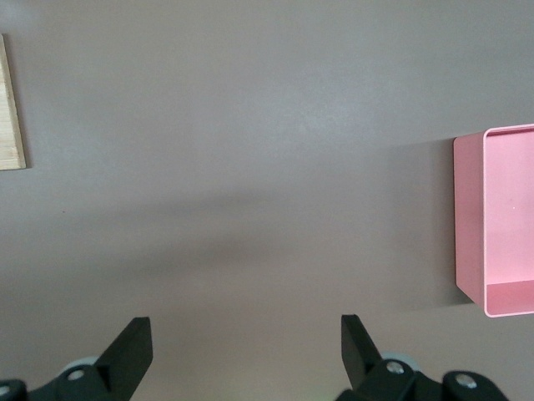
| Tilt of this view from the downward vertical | 9° |
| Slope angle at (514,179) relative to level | 0° |
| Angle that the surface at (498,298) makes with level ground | 80° |
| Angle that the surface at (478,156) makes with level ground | 88° |
